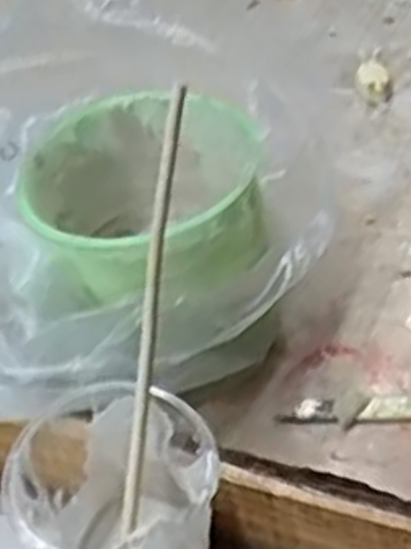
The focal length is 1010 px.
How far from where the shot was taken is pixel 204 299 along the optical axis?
0.39 m

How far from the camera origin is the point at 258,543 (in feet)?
1.23

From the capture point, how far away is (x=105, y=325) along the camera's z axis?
0.39 m

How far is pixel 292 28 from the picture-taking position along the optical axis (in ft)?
2.15

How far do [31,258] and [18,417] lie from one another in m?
0.06

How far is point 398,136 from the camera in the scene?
563 mm

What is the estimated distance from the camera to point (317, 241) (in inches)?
16.11

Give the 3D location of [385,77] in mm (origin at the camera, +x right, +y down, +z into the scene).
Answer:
(109, -119, 597)

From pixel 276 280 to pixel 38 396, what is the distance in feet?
0.34

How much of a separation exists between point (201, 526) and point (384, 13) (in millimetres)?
418

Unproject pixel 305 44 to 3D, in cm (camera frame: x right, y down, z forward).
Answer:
(6.4, -14.7, 64.0)

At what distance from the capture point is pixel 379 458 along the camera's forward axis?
1.347 feet

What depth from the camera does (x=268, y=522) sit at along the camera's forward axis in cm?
36.4

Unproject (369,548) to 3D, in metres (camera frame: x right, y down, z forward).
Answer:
(0.057, 0.095, 0.349)

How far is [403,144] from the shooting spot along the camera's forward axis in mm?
558
